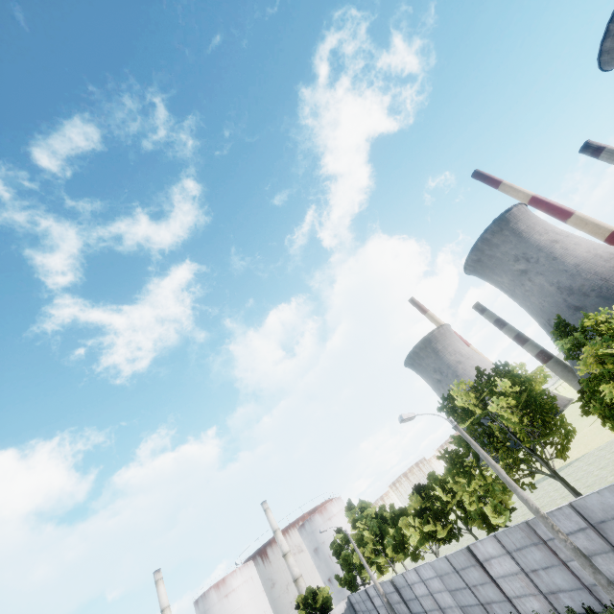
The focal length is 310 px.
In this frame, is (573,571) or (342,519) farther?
(342,519)

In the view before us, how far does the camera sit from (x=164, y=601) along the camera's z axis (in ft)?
195

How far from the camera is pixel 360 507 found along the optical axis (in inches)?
1437

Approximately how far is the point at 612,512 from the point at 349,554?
4075cm

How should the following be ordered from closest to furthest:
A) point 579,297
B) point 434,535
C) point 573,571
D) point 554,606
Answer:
point 573,571 < point 554,606 < point 434,535 < point 579,297

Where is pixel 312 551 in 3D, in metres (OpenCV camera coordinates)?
(1.21, 55.97, 70.38)

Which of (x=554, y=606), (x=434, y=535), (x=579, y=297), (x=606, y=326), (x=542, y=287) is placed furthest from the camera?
(x=542, y=287)

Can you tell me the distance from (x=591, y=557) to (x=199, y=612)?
249 ft

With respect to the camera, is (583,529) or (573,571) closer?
(583,529)

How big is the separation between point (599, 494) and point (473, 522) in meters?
14.7

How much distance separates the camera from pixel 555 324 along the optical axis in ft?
44.2

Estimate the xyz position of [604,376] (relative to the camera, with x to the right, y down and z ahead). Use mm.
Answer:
(12220, 2853, 12594)

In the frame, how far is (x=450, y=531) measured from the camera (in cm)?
2736

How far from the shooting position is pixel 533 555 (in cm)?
1524

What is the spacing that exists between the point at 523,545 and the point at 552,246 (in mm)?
84968

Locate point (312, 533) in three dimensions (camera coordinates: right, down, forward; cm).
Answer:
(122, 5243, 7094)

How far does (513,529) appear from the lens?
1580cm

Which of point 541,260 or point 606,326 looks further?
point 541,260

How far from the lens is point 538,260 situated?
78312mm

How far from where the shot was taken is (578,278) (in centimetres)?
7162

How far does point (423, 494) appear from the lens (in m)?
28.5

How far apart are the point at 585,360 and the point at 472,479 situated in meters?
9.44

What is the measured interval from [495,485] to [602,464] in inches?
528
